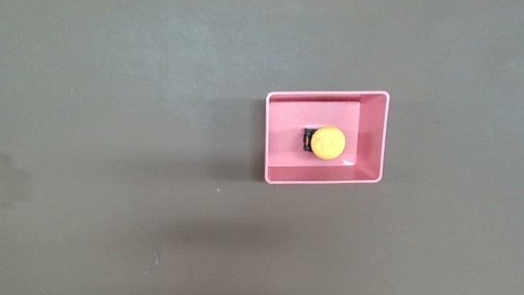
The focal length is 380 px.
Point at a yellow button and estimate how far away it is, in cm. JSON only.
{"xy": [328, 138], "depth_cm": 43.6}
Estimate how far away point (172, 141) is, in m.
0.515
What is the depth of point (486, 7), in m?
0.477
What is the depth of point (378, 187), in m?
0.534
